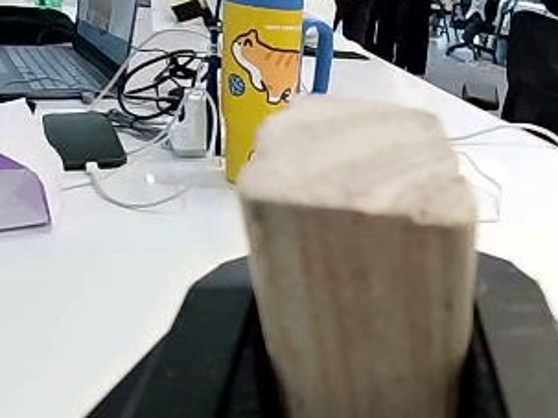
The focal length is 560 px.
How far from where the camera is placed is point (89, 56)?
106.4cm

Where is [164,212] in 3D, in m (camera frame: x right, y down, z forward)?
(-0.110, 0.004, 0.570)

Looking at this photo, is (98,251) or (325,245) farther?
(98,251)

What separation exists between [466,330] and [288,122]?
3.4 cm

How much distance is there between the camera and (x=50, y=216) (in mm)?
529

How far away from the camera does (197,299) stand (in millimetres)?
75

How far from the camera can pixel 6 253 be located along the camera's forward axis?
19.07 inches

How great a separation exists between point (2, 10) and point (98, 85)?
1.397 ft

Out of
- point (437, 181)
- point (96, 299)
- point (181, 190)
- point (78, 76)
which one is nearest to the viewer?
point (437, 181)

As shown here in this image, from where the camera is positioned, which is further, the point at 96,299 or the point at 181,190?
the point at 181,190

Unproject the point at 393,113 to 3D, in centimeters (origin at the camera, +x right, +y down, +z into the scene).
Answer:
(1.5, -1.3, 7.3)

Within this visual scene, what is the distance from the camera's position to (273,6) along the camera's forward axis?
0.56 metres

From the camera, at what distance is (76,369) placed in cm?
36.3

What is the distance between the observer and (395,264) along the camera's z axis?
59mm

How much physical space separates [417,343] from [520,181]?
726 millimetres

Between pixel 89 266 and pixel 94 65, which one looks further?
pixel 94 65

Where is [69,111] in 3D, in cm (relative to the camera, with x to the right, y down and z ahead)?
(-29.0, -13.7, 84.0)

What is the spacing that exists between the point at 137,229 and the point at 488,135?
63.5 cm

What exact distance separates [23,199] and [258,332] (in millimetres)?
491

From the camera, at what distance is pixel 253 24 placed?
568 mm

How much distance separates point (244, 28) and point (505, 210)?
0.36 meters

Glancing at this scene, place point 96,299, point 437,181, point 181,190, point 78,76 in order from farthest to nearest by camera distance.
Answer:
point 78,76 → point 181,190 → point 96,299 → point 437,181

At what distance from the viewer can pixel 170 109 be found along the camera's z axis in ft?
2.82
